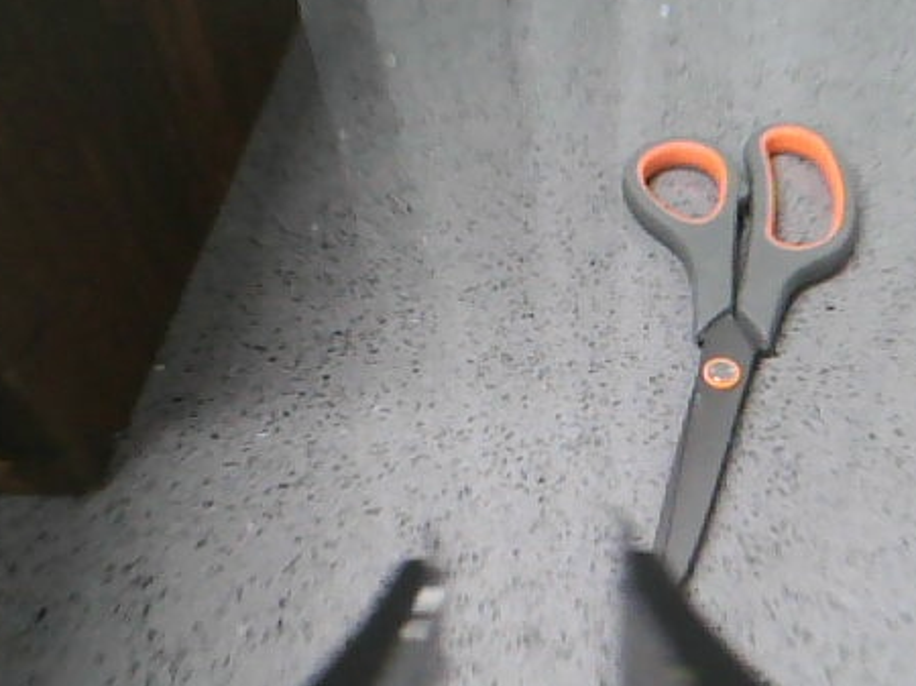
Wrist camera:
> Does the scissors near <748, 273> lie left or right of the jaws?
Right
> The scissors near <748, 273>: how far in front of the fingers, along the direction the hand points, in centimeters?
20.1 centimeters
